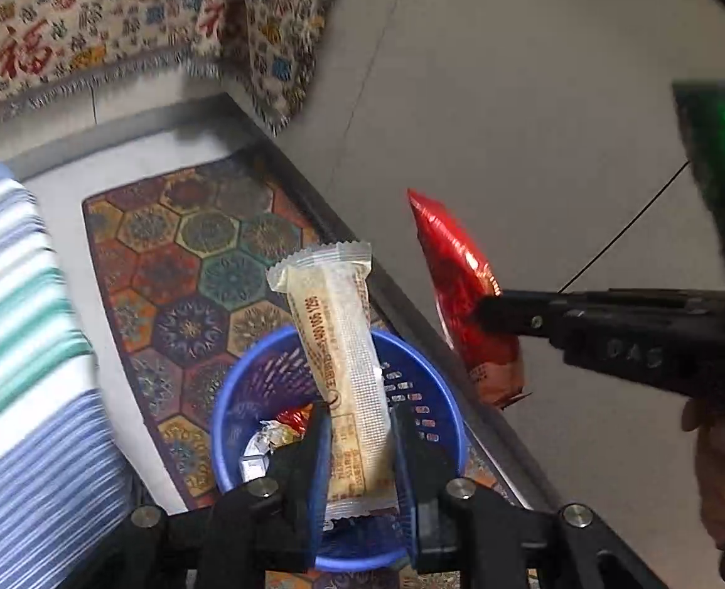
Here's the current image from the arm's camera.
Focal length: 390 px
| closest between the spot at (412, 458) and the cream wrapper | the spot at (412, 458) |
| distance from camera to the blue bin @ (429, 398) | 41.1 centimetres |
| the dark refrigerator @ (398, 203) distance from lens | not in the image |
